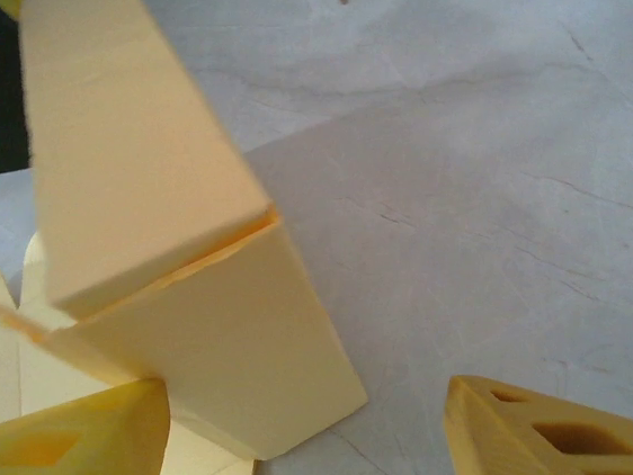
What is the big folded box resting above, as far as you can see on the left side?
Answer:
It is above some flat, pale yellow pieces that look like card, lying on the grey marbled surface.
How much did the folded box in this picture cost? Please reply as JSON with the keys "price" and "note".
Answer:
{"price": null, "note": "The photo doesn't show what the box cost."}
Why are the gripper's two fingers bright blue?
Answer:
They aren't blue; they're yellow.
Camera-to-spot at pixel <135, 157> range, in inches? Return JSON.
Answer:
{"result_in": 3.3}
